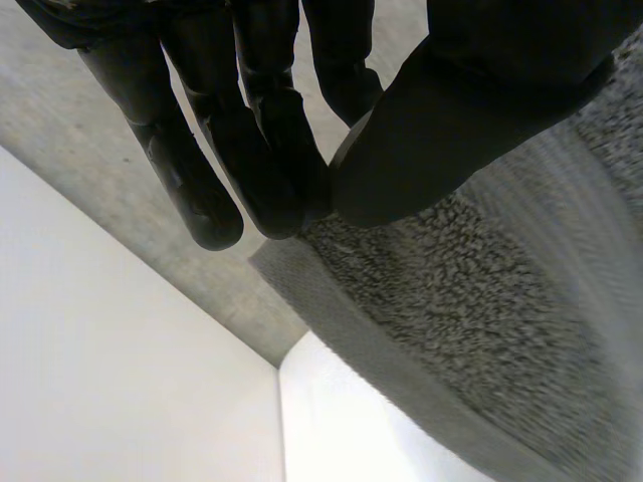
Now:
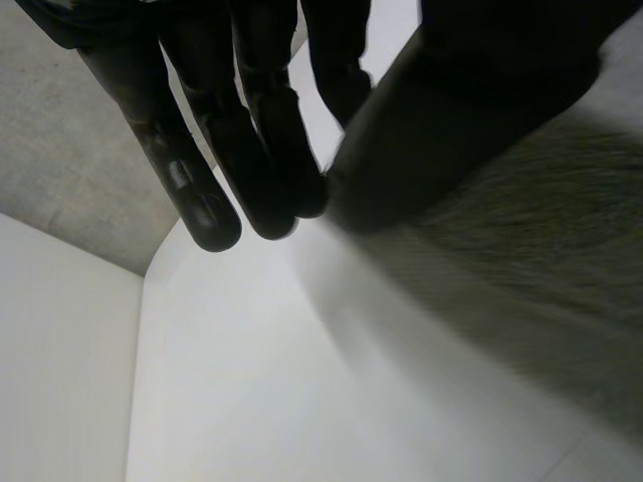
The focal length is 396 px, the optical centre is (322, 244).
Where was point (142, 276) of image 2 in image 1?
[277, 368]
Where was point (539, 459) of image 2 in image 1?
out of view
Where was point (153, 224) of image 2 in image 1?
[291, 330]
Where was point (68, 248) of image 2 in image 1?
[236, 340]
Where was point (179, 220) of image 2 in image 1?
[310, 330]
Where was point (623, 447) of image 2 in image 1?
out of view
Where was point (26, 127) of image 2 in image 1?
[232, 259]
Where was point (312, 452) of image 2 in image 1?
out of view
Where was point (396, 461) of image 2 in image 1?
out of view
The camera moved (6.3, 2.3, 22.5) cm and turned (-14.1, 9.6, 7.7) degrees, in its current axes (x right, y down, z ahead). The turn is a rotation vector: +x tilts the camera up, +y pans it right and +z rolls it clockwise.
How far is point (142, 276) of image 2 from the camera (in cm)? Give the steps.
In image 1: (277, 368)
Lens distortion: small
With the camera's turn undone = (277, 368) rotated by (14.1, -9.6, -7.7) degrees = (222, 278)
Parallax in x = 222 - 142 = 80 px
Pixels from centre = 222 - 322 = -100 px
Depth = (focal length × move right - pixels from centre × move ahead) / parallax = (396 × 6.3 - (-100) × 22.5) / 80 = (2494.8 - (-2250)) / 80 = 4744.8 / 80 = 59.3 cm
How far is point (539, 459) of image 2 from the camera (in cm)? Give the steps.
In image 1: out of view, so can't triangulate
Estimated depth ≈ 11.1 cm
